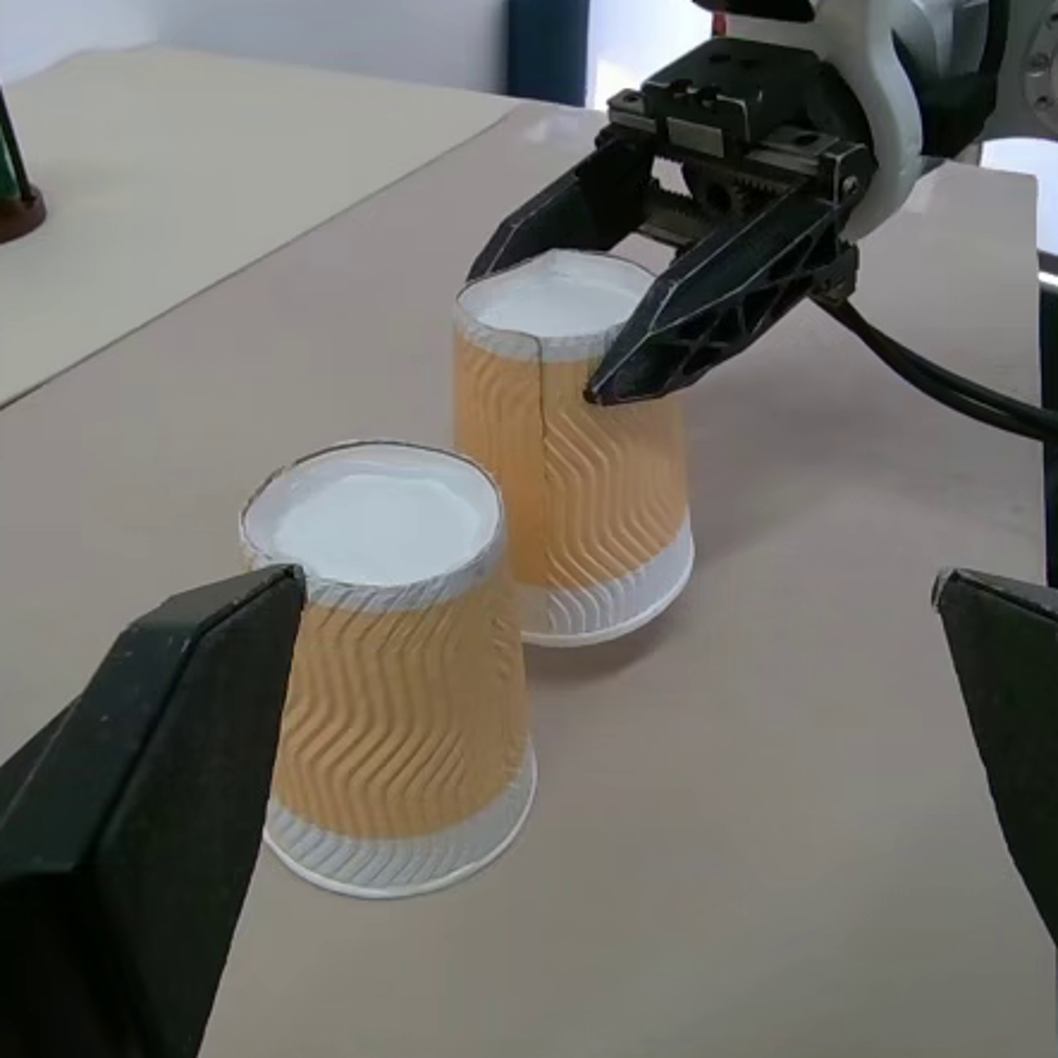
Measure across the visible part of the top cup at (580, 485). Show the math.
Actual size ≈ 10.2 cm
Endpoints: (532, 261), (613, 637)
Apparent size = √((613 − 532)² + (637 − 261)²) = 385 px
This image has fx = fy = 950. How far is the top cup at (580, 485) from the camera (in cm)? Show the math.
Distance from the camera = focal length × actual size ÷ apparent size = 950 × 10.2 ÷ 385 = 25.2 cm
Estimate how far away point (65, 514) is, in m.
0.33
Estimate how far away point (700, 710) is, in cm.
26.5
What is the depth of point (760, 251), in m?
0.23
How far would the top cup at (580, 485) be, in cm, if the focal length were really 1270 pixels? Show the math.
Distance from the camera = focal length × actual size ÷ apparent size = 1270 × 10.2 ÷ 385 = 33.6 cm
